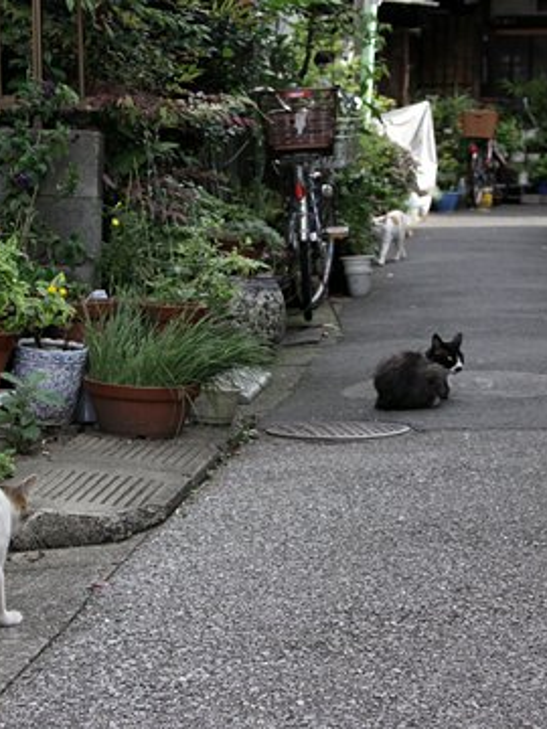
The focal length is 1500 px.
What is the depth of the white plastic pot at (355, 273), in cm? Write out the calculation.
Edge pixels: (357, 254), (357, 297)
True size ≈ 39.0 cm
Apparent size = 297 − 254 = 43 px
Depth = focal length × true size / apparent size = 1500 × 39.0 / 43 = 1360.5 cm
